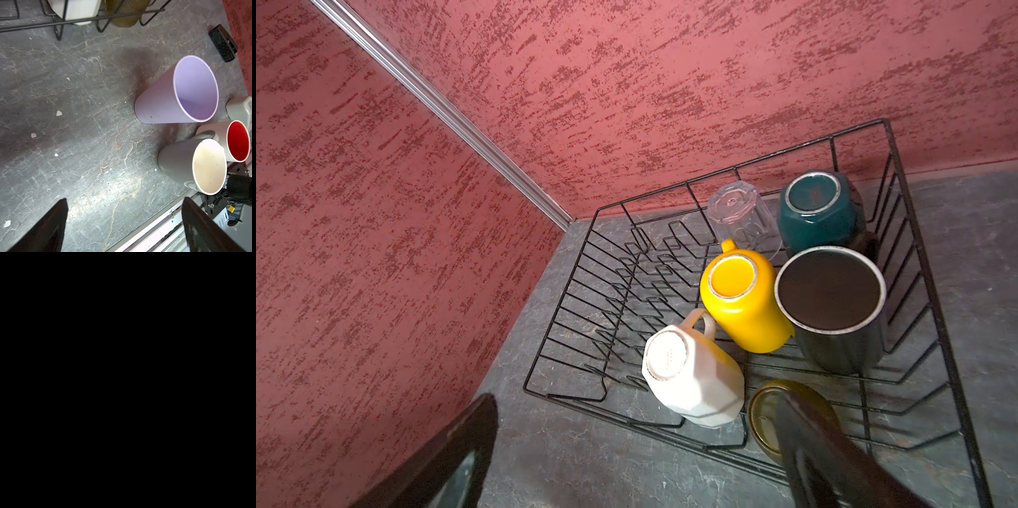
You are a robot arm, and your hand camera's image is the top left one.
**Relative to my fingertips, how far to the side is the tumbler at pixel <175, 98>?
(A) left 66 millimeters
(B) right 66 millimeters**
(B)

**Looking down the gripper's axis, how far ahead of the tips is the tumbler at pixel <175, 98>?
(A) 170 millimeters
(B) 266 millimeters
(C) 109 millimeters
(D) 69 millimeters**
(C)

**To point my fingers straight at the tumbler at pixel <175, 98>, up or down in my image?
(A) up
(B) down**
(A)

